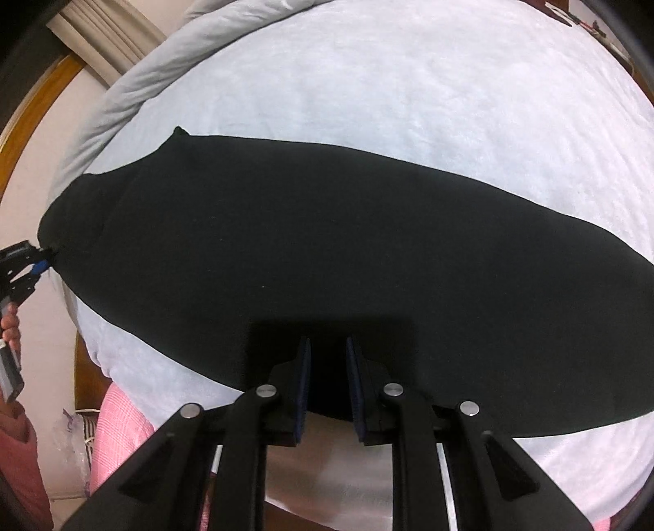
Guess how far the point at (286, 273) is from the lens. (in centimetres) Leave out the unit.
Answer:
15.5
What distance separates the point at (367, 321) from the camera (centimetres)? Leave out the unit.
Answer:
13.7
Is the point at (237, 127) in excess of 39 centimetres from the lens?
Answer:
nope
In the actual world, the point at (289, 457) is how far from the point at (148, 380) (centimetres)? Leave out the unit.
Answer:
15.3
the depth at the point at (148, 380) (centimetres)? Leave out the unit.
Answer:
17.9
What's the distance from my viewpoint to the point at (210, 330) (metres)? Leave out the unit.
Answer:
0.154
